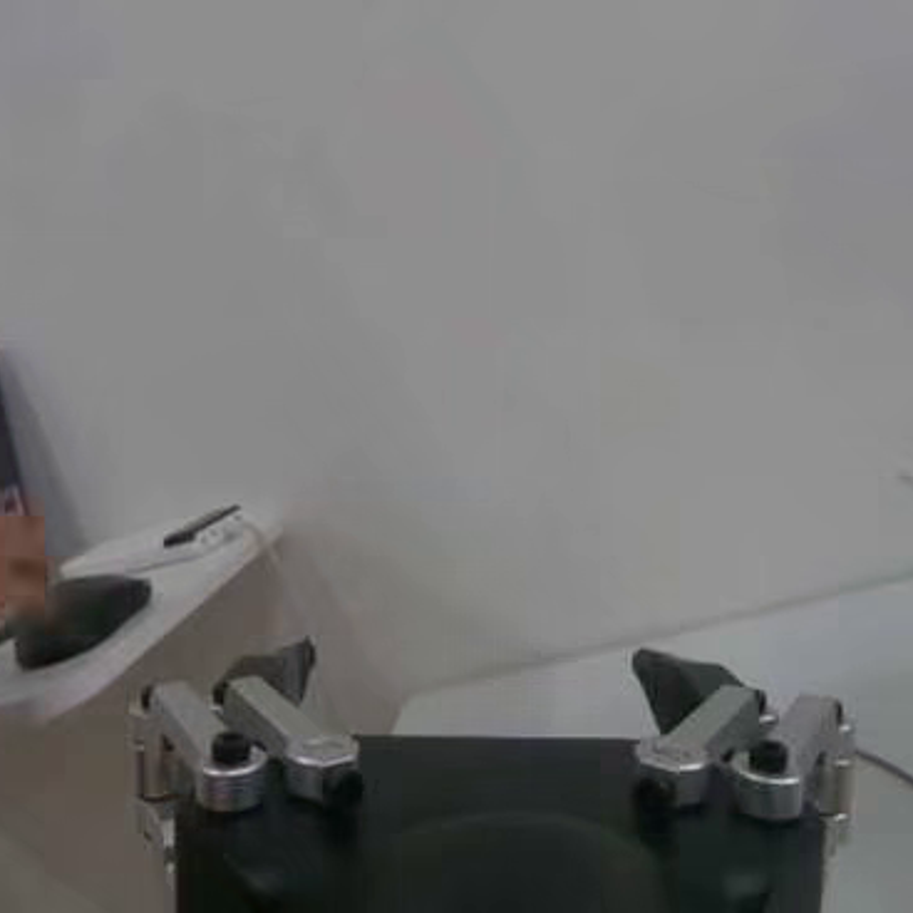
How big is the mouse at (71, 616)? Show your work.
Real size ≈ 8.5 cm
Endpoints: (15, 645), (143, 581)
Size in pixels = √((143 − 15)² + (645 − 581)²) = 143 px
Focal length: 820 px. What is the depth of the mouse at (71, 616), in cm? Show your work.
Distance from the camera = focal length × real size ÷ size in pixels = 820 × 8.5 ÷ 143 = 48.7 cm
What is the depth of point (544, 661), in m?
0.754
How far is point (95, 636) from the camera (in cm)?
49.7
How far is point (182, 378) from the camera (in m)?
0.766
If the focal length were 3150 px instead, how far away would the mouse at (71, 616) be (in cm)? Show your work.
Distance from the camera = focal length × real size ÷ size in pixels = 3150 × 8.5 ÷ 143 = 187.2 cm
